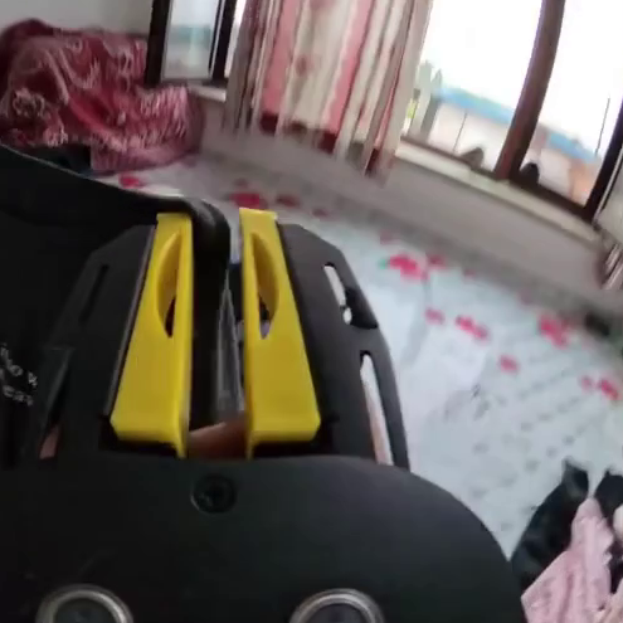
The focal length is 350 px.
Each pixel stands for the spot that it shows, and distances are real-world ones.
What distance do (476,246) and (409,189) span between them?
1.470 feet

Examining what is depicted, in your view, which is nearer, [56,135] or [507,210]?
[56,135]

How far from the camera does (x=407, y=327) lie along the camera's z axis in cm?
113.9

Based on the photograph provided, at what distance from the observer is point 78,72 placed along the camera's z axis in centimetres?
92.7

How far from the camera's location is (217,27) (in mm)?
1463

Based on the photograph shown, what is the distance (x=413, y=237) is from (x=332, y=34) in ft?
3.239

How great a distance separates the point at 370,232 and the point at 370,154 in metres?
0.350

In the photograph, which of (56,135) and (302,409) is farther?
(56,135)

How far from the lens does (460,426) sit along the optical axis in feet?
2.903

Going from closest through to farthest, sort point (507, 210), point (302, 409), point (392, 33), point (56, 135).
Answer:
point (302, 409) → point (56, 135) → point (392, 33) → point (507, 210)

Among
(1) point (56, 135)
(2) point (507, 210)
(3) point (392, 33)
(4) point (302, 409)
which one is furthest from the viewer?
(2) point (507, 210)

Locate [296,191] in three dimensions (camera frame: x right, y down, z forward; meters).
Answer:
(-0.058, -0.564, 1.635)

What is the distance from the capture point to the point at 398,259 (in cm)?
145.0

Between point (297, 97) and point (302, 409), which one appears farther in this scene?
point (297, 97)

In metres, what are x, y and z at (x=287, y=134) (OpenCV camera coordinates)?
(-0.083, -0.829, 1.536)

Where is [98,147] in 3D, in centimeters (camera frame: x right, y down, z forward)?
(-81.6, -62.3, 109.1)

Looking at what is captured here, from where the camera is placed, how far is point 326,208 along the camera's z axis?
5.241 feet

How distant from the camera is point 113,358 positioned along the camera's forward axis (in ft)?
0.218

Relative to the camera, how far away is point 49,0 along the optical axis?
32.48 inches

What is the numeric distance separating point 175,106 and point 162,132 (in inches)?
6.86

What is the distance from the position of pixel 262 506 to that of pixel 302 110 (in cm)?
169.6

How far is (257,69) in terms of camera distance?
4.569 feet

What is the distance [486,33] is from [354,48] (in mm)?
683
